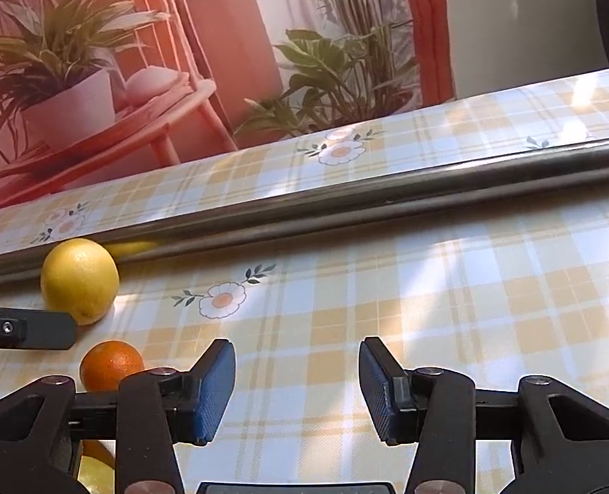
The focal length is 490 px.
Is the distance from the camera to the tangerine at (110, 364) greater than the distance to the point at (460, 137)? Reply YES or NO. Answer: NO
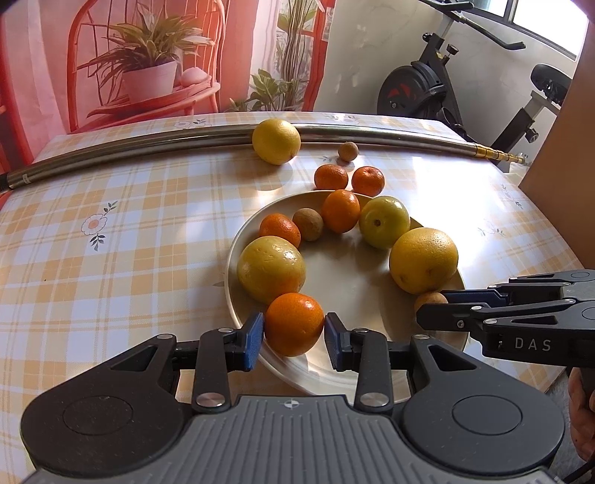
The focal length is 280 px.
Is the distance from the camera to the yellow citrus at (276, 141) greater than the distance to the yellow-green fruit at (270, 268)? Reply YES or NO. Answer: YES
